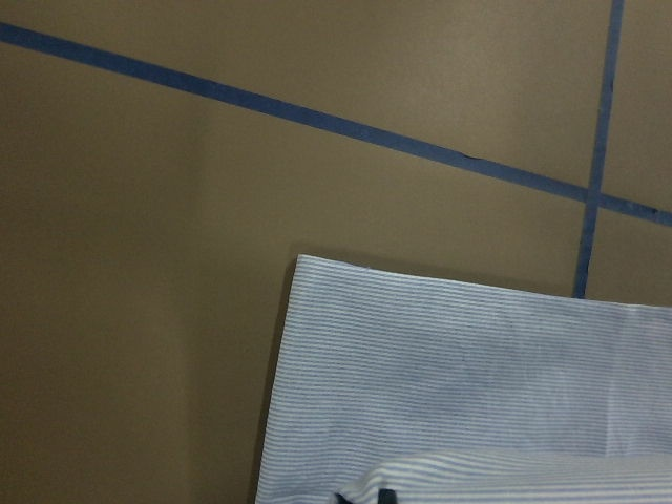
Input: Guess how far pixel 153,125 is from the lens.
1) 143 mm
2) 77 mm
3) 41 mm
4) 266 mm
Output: 4) 266 mm
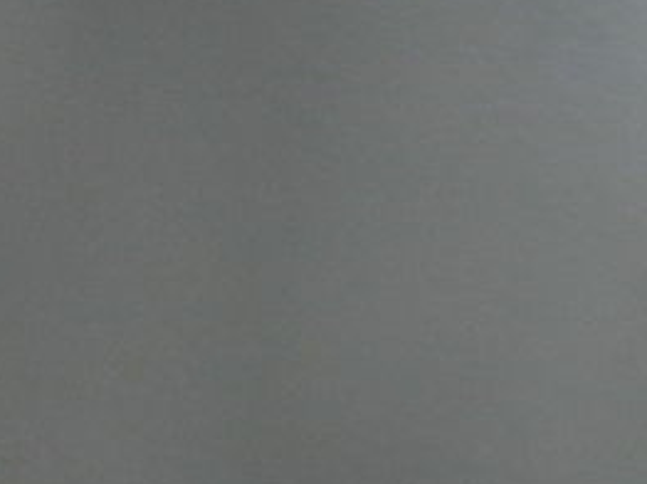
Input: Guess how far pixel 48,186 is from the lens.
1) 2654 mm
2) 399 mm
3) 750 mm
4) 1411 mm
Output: 2) 399 mm
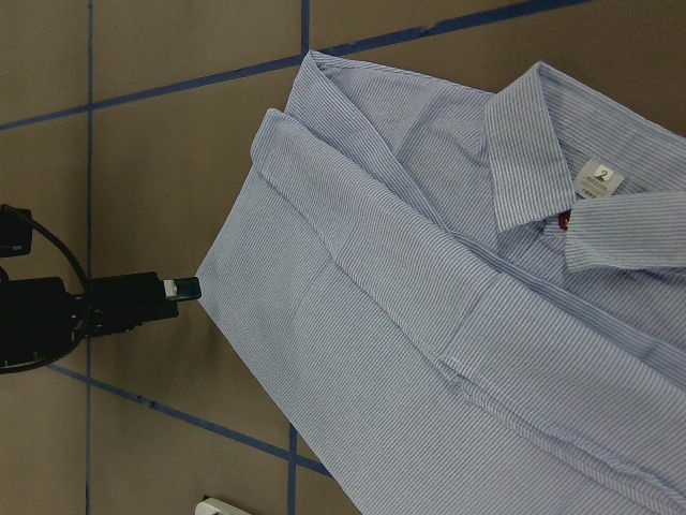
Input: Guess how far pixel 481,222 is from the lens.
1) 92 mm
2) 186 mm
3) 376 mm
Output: 3) 376 mm
